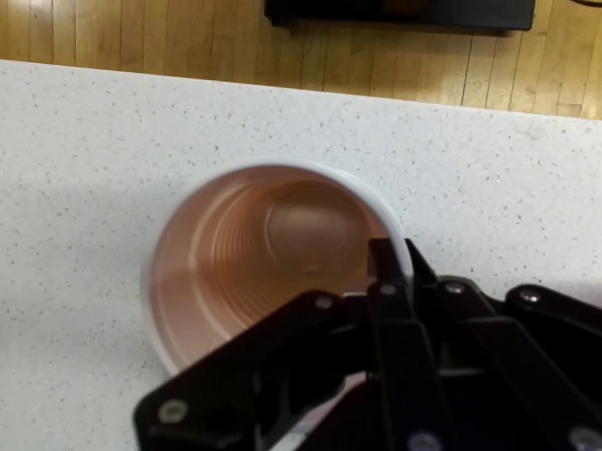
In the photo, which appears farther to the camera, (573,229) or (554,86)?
(554,86)

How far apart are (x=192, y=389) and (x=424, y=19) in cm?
111.7

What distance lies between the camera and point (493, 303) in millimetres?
126

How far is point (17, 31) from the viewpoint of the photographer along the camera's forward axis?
1.209 m

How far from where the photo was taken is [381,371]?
0.288 feet

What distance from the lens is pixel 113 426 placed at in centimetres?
38.0

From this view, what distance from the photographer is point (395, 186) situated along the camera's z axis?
1.115ft

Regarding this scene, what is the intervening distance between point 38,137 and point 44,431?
24.0 cm

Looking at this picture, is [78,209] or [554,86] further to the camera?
[554,86]

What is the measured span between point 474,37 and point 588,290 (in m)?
0.915

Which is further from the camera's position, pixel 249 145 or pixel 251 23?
pixel 251 23

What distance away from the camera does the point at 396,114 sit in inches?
13.04

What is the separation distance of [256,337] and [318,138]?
0.248 m

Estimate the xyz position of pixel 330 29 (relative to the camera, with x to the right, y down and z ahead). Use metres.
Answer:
(0.071, -0.475, 1.110)

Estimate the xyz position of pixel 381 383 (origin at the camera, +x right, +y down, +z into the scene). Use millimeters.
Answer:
(15, 29, 85)

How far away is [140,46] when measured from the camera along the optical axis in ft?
3.853

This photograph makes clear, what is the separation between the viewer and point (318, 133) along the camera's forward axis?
336 mm

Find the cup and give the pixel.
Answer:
(282, 245)
